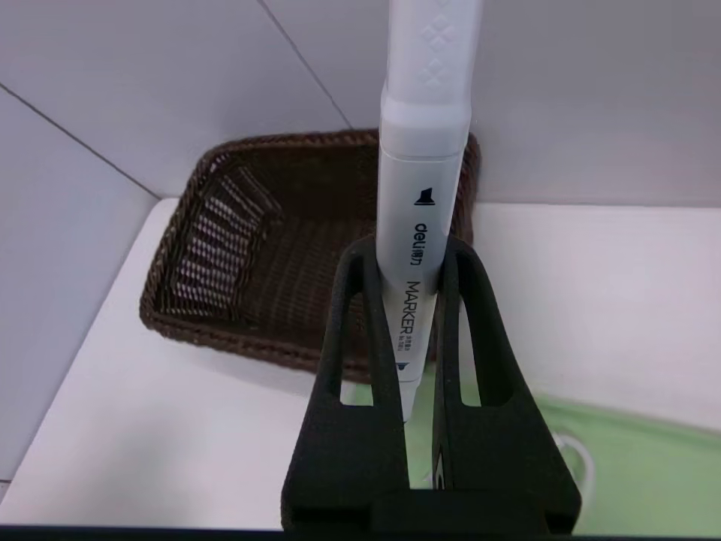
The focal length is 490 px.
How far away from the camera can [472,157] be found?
1.101 ft

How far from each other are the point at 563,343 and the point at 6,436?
0.623 meters

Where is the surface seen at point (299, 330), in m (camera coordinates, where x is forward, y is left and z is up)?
(0.463, 0.058, -0.057)

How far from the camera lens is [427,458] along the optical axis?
1.171 feet

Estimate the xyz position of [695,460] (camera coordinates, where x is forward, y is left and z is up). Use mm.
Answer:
(289, -201, -114)

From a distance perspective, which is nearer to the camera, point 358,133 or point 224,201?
point 358,133

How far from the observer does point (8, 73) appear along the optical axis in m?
0.506

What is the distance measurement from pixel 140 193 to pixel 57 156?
11.5cm

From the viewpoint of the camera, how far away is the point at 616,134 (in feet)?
1.047

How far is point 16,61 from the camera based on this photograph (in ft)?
1.576

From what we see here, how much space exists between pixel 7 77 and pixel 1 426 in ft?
1.292

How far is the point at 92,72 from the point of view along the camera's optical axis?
0.460m

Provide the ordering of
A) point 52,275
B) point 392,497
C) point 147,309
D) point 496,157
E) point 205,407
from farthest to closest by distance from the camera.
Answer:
point 52,275 > point 205,407 > point 147,309 > point 496,157 > point 392,497

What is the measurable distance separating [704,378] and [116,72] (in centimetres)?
53.1

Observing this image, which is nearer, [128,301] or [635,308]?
[635,308]

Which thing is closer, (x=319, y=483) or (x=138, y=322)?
(x=319, y=483)

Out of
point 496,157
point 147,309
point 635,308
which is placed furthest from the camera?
point 147,309

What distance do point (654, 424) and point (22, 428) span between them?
66.2 centimetres

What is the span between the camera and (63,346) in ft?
2.017

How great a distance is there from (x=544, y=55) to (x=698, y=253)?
185 millimetres

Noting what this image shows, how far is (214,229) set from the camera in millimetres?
500

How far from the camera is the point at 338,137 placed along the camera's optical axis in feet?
1.348

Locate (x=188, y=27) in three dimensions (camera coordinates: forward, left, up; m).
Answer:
(0.361, 0.128, 0.181)
